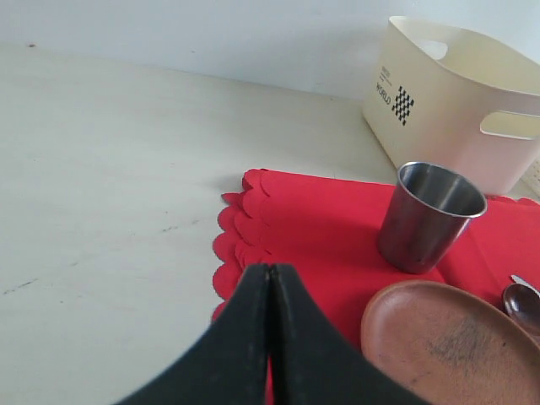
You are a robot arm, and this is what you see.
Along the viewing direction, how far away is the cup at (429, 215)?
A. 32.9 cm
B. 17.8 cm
A.
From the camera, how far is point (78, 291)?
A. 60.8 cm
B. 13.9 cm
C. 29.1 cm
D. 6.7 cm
C.
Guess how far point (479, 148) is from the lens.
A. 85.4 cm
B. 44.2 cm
B.
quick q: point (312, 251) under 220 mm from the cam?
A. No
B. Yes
A.
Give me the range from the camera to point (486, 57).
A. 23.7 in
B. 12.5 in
A.
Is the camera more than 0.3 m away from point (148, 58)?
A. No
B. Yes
B.
